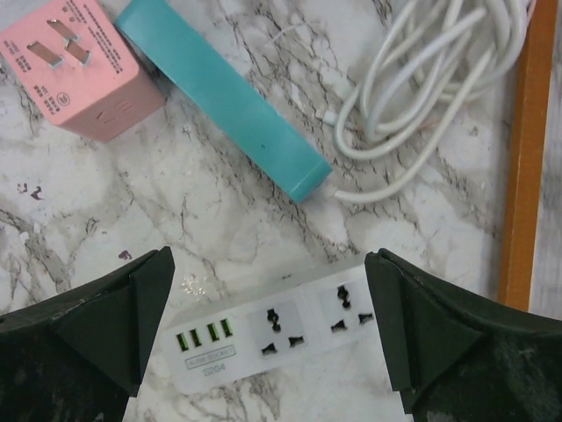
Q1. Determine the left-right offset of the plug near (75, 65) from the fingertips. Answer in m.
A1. 0.110 metres left or so.

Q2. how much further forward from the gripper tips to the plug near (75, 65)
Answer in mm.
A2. Approximately 105 millimetres.

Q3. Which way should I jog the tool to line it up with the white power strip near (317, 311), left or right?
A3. Right, no doubt.

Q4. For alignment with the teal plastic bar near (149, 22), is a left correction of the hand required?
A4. Yep

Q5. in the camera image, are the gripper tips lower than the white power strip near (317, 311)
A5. Nope.

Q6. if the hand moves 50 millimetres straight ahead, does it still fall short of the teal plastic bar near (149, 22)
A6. Yep

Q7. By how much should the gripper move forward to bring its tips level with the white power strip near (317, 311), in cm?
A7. Looks like 1.7 centimetres.

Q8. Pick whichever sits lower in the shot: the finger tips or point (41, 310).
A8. Point (41, 310) is lower in the shot.

